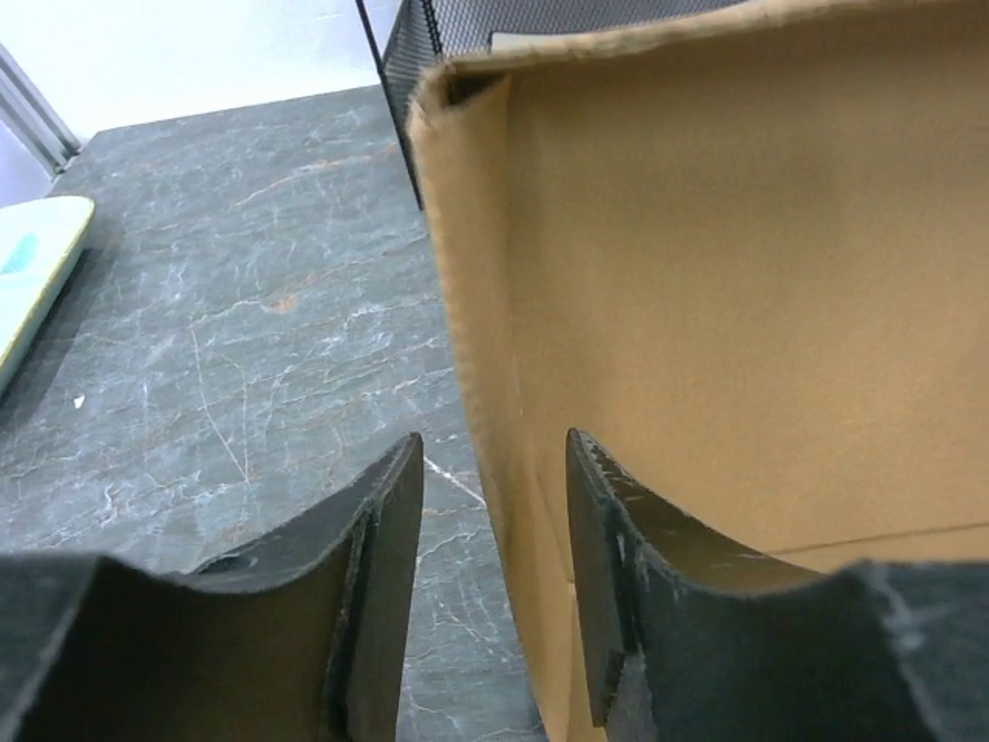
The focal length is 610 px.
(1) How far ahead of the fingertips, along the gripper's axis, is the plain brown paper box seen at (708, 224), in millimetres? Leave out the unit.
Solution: 68
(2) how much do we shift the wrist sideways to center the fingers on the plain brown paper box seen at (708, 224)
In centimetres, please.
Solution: right: 6.3
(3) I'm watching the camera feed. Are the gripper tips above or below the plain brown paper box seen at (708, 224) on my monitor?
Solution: below
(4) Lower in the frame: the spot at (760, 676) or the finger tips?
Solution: the spot at (760, 676)
